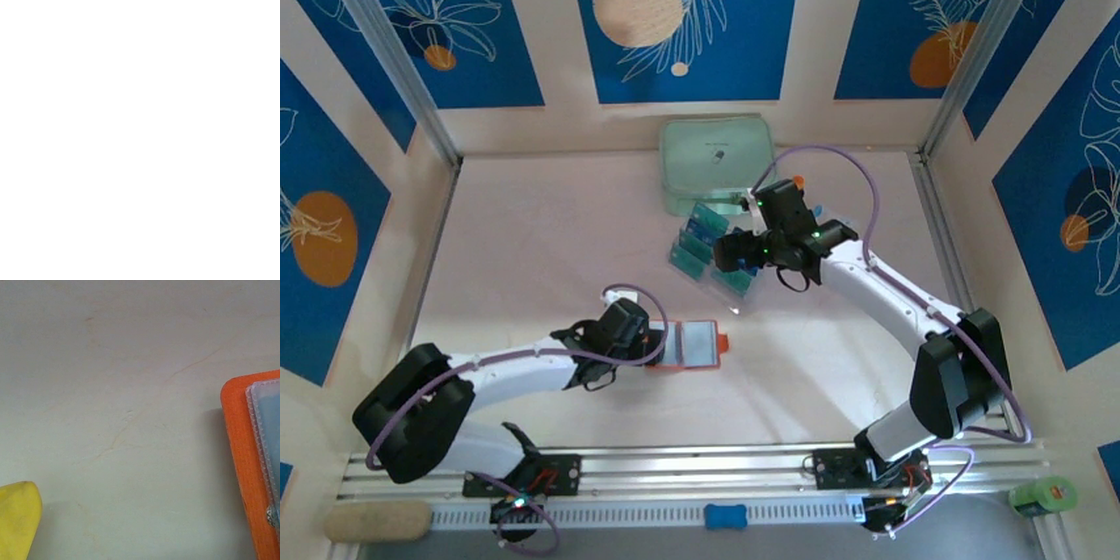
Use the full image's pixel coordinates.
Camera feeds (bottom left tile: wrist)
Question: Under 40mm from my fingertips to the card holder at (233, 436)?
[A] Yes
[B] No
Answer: A

